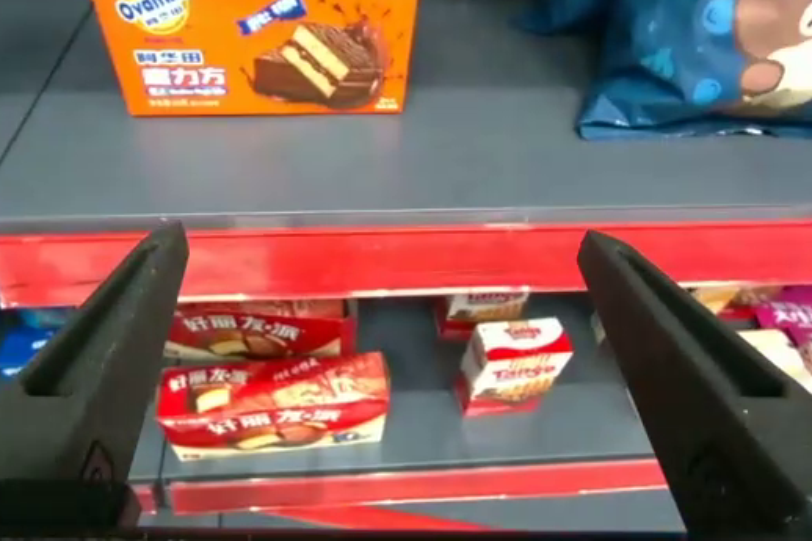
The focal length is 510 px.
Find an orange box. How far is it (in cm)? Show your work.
Pixel: (250, 47)
Opposite edges: (107, 47), (411, 47)
Span in pixels = 411 - 107 = 304 px
True span ~ 16.9 cm
Depth = focal length * true span / span in pixels = 510 * 16.9 / 304 = 28.4 cm
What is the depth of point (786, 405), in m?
0.074
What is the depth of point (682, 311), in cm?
9.3
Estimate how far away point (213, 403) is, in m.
0.495
